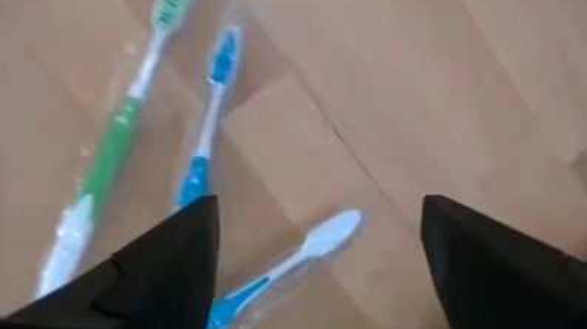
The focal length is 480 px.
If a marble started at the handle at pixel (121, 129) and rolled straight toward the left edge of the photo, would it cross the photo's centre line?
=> No.
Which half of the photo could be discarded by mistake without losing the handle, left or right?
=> Right.
